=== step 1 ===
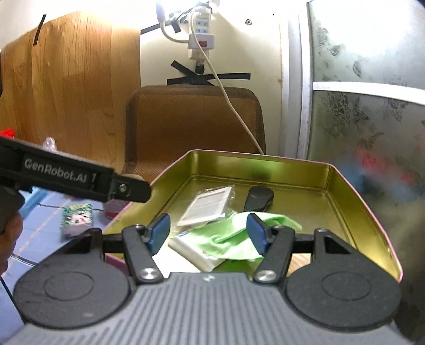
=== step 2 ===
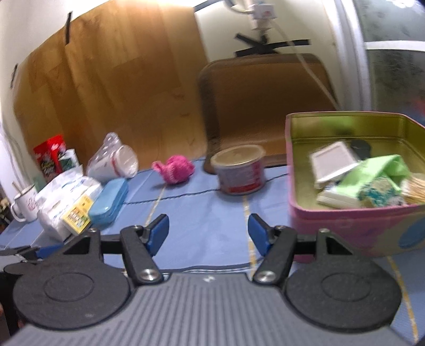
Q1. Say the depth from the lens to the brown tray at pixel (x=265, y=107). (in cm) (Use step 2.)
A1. 47.0 centimetres.

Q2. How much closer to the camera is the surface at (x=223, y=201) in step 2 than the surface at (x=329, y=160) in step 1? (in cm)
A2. 11.9 centimetres.

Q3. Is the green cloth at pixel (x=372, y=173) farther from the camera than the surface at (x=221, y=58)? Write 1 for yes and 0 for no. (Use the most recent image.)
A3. 0

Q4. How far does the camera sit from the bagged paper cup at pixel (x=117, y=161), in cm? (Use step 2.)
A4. 47.4 centimetres.

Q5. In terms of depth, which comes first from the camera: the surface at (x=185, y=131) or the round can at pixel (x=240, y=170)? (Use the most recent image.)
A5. The round can at pixel (x=240, y=170).

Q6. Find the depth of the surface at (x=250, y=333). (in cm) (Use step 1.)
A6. 3.4 centimetres.

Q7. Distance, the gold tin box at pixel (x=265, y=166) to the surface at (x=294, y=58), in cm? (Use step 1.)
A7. 34.6 centimetres.

